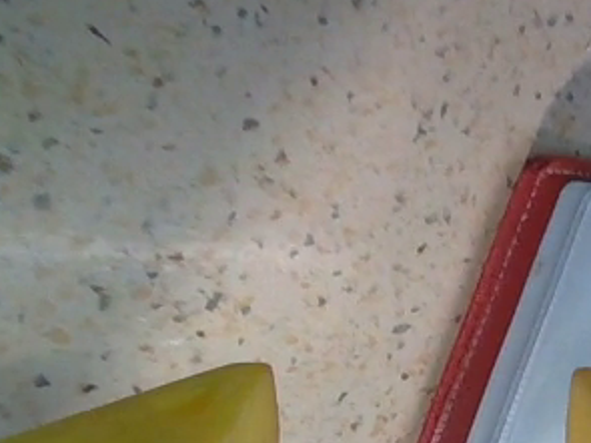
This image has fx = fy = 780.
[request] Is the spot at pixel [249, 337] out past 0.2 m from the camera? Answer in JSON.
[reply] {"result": false}
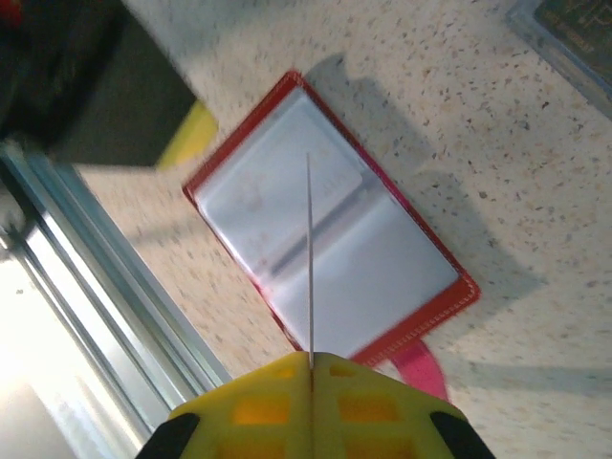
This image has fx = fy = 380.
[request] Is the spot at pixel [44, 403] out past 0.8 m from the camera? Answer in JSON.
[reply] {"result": false}
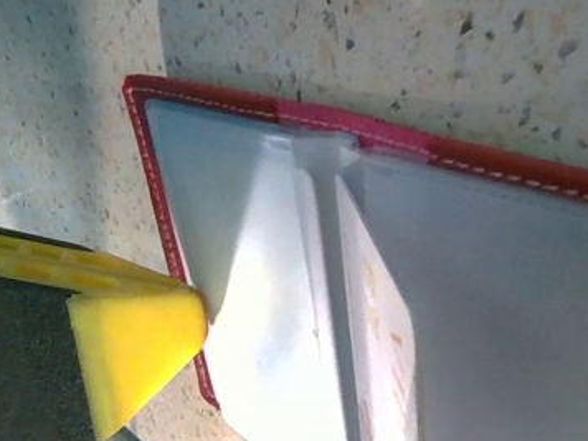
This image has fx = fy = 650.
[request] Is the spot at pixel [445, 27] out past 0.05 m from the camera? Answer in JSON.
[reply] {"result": true}
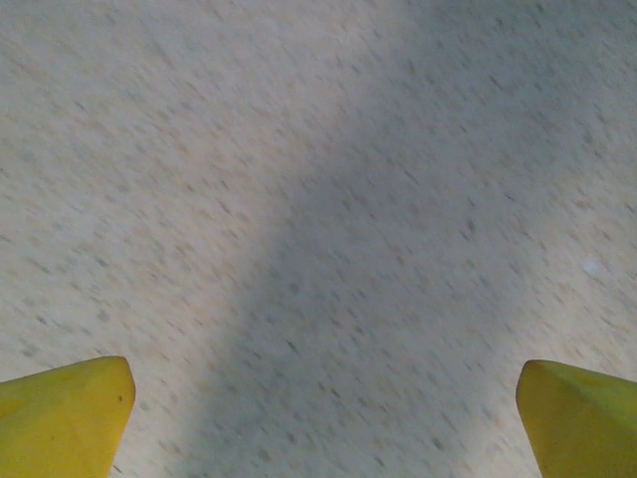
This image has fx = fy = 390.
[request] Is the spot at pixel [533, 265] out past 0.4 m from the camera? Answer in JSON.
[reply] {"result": false}
